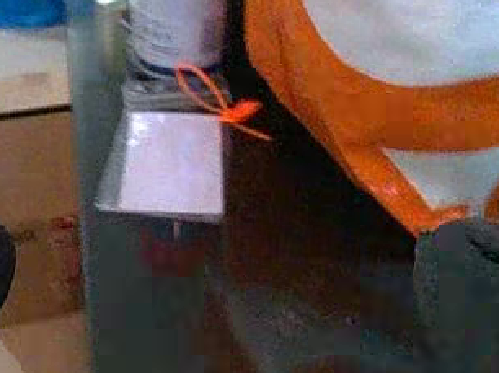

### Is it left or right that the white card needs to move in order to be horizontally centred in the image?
right

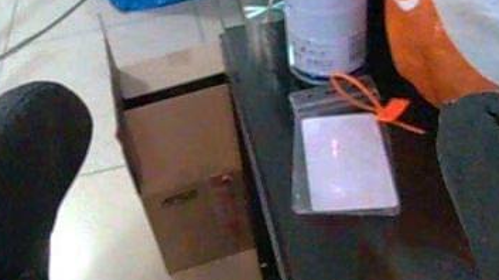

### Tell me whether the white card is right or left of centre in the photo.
right

